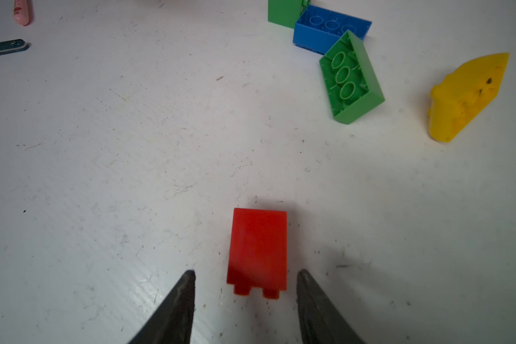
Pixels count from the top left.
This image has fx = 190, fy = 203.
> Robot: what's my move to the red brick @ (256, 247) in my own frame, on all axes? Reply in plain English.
0.5 centimeters to the right, 0.5 centimeters up and 1.5 centimeters forward, relative to the hand.
